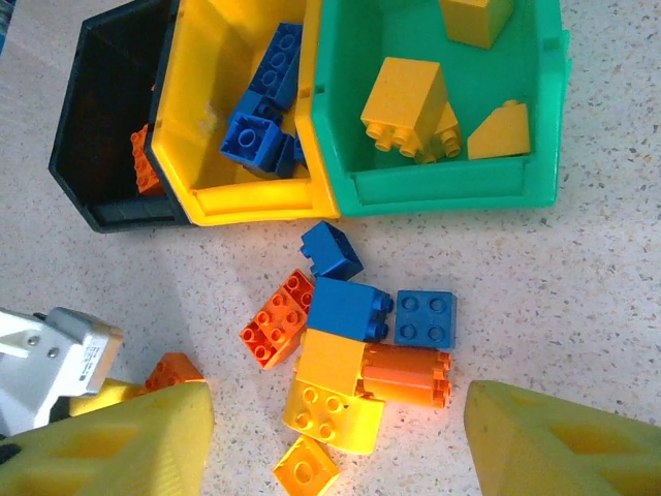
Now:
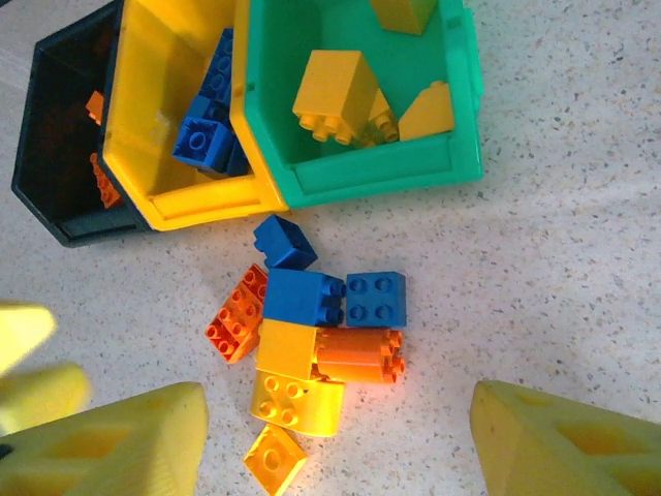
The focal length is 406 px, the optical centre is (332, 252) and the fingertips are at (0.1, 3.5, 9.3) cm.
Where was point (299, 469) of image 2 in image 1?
[330, 485]
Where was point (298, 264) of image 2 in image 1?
[343, 273]
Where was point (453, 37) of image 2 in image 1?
[550, 60]
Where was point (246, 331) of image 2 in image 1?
[285, 338]
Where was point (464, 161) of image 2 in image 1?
[538, 187]
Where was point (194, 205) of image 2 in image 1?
[240, 203]
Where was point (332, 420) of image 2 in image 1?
[368, 437]
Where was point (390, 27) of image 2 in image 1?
[457, 38]
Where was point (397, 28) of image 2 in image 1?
[464, 39]
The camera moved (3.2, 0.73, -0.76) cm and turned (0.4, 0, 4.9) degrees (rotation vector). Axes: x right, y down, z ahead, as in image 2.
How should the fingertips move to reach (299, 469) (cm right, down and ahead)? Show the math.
Match in image 1: (330, 485)
Lens distortion: small
With the camera's turn undone = (330, 485) rotated by (-0.4, 0, -4.9) degrees = (350, 488)
Disparity in x = 350 − 299 = 51 px
Pixels from centre = 350 − 332 = 18 px
Depth = (focal length × move right − pixels from centre × move ahead) / disparity = (406 × 3.2 − 18 × (-0.76)) / 51 = (1299.2 − (-13.68)) / 51 = 1312.88 / 51 = 25.7 cm
Right of the camera ≈ -2.1 cm
Down from the camera ≈ 13.9 cm
Offset = (right, down, depth) − fingertips = (-2.1, 13.9, 25.7) − (0.1, 3.5, 9.3) = (-2.2, 10.4, 16.4) cm
Between the fingers? no
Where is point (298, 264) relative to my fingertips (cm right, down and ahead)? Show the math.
Match in image 1: (343, 273)
Lens distortion: small
With the camera's turn undone = (343, 273) rotated by (-0.4, 0, -4.9) degrees = (345, 275)
Disparity in x = 345 − 298 = 47 px
Pixels from centre = 345 − 332 = 13 px
Depth = (focal length × move right − pixels from centre × move ahead) / disparity = (406 × 3.2 − 13 × (-0.76)) / 47 = (1299.2 − (-9.88)) / 47 = 1309.08 / 47 = 27.9 cm
Right of the camera = (x − centre x) × depth / focal length = (298 − 332) × 27.9 / 406 = -2.3 cm
Down from the camera = (y − centre y) × depth / focal length = (264 − 252) × 27.9 / 406 = 0.8 cm
Offset = (right, down, depth) − fingertips = (-2.3, 0.8, 27.9) − (0.1, 3.5, 9.3) = (-2.4, -2.7, 18.6) cm
Between the fingers? no
